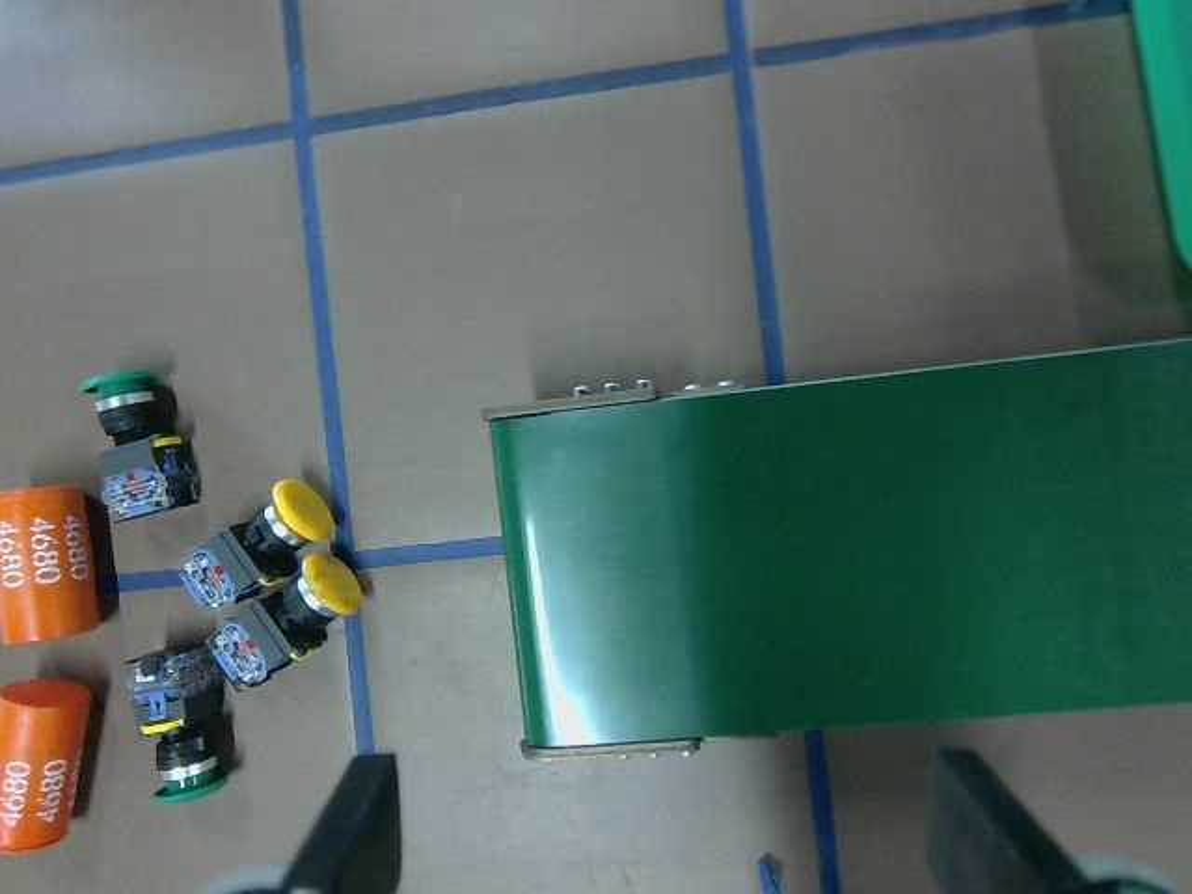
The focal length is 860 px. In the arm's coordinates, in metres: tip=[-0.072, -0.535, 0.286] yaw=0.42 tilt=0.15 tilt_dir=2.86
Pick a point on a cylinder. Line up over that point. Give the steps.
Cylinder: at (47, 563)
Spot straight below the gripper: (688, 576)
Gap right in the image ≈ -0.336 m
Gap up in the image ≈ -0.001 m
Image right, in the arm's axes = (cos(yaw), sin(yaw)) = (cos(0.42), sin(0.42)) = (0.913, 0.408)
Image up, in the arm's axes = (-sin(yaw), cos(yaw)) = (-0.408, 0.913)
Move = gap right × image right + gap up × image up = -0.336 × (0.913, 0.408) + (-0.001) × (-0.408, 0.913) = (-0.306, -0.138) m
New position = tip + move = (-0.072, -0.535) + (-0.306, -0.138) = (-0.378, -0.673) m
Distance to move = √((-0.306)² + (-0.138)²) = 0.336 m
Already lined up (within 0.02 m)? 0.336 ≥ 0.02, so no
